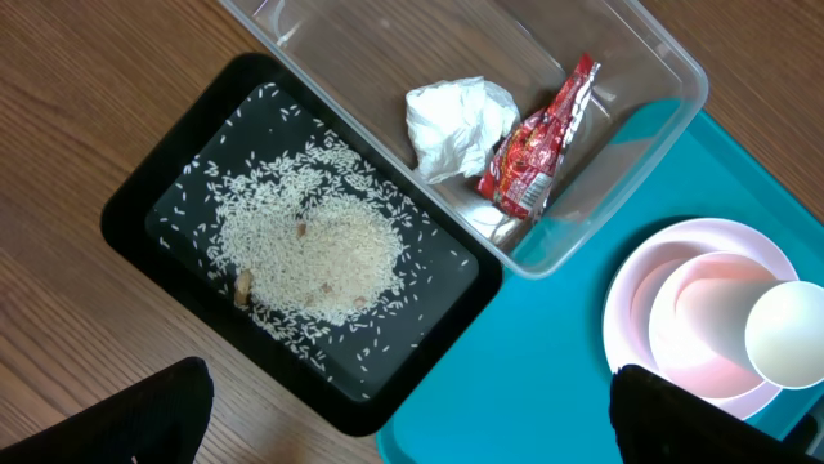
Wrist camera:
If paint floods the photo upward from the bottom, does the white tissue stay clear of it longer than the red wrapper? yes
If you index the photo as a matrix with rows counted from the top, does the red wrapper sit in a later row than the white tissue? yes
